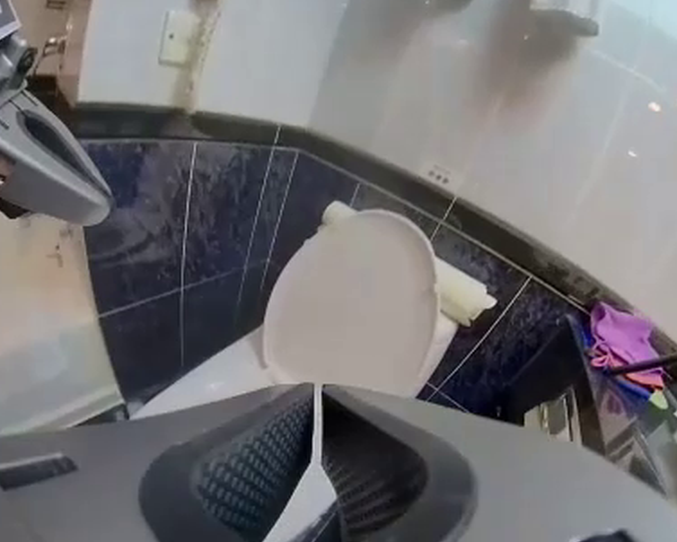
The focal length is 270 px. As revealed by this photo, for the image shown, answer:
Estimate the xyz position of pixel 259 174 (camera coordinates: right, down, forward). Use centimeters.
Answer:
(-21.6, -26.3, 69.3)

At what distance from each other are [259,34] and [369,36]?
28.5 cm

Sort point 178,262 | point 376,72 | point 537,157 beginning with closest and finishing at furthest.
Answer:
point 537,157 → point 376,72 → point 178,262

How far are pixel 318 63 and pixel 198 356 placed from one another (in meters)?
1.061

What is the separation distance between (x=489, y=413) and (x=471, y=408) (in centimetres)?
5.1

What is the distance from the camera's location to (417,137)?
0.572 meters

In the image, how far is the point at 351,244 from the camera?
1.709ft

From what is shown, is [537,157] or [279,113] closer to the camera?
[537,157]

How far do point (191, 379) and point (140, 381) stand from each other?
1.326 ft

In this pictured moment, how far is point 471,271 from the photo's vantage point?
59.8 cm

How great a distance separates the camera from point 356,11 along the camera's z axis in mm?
532

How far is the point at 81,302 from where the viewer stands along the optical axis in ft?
1.664

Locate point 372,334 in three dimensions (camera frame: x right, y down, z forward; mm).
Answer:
(66, 123, 518)

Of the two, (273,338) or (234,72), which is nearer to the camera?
(234,72)

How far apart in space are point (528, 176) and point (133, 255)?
2.834 feet

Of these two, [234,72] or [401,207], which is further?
[401,207]

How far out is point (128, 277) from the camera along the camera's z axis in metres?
0.530

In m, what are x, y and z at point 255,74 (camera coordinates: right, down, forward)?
(-0.179, -0.435, 0.494)

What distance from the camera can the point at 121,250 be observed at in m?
0.480

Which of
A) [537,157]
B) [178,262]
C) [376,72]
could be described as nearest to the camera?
[537,157]

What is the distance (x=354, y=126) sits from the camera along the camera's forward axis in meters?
0.645

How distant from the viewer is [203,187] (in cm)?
57.1

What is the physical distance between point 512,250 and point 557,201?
13.6cm
